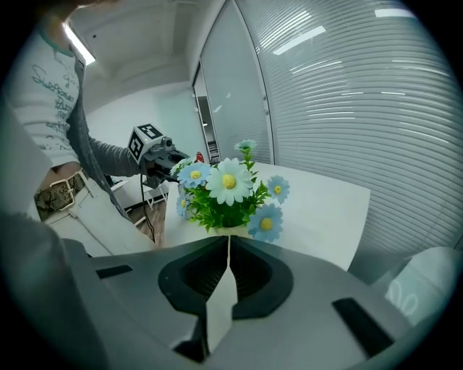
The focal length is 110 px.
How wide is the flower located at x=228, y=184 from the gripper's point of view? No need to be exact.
Around 4 centimeters.

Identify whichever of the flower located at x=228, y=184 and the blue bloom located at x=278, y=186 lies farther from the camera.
The blue bloom.

